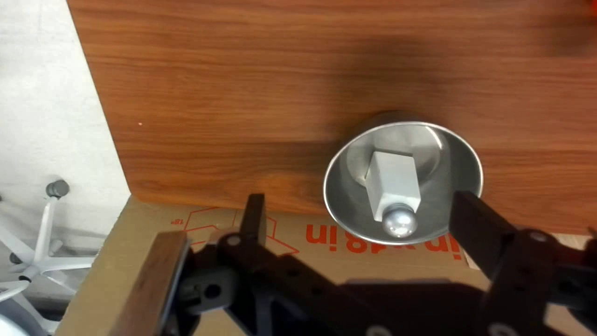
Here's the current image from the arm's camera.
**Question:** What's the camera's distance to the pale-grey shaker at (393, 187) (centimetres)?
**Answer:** 27.4 centimetres.

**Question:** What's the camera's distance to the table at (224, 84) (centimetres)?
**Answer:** 28.5 centimetres.

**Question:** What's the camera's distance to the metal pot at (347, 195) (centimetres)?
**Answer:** 30.9 centimetres.

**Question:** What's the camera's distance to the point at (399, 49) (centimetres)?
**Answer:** 25.5 centimetres.

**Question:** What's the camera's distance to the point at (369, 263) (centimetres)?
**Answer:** 32.9 centimetres.

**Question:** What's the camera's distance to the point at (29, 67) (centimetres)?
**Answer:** 117.0 centimetres.

